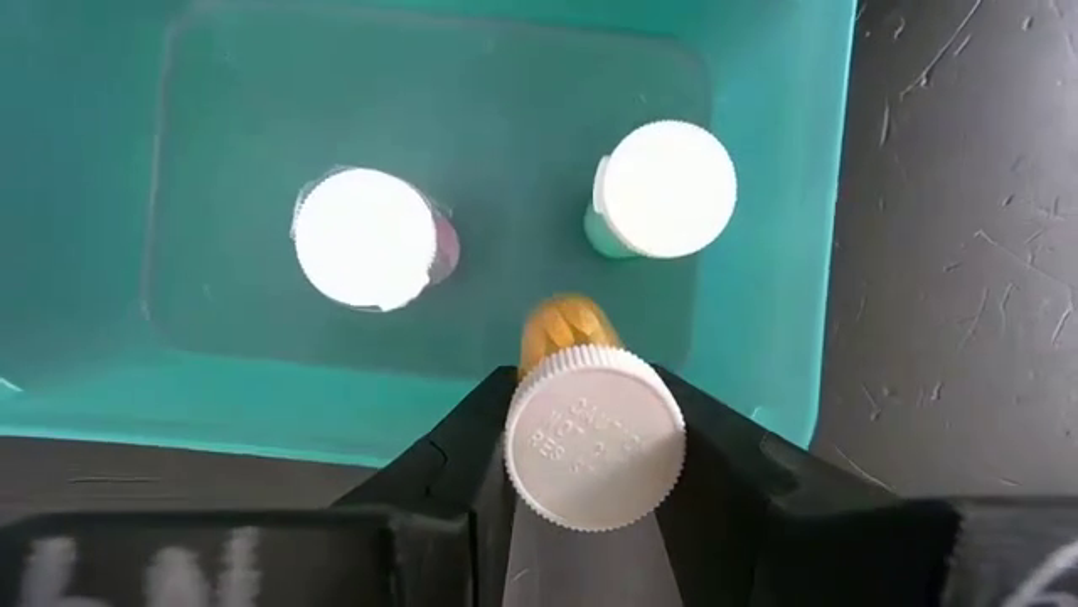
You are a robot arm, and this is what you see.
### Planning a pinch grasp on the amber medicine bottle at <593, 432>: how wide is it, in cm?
2.3 centimeters

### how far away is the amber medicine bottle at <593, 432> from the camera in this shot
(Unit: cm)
7.3 centimeters

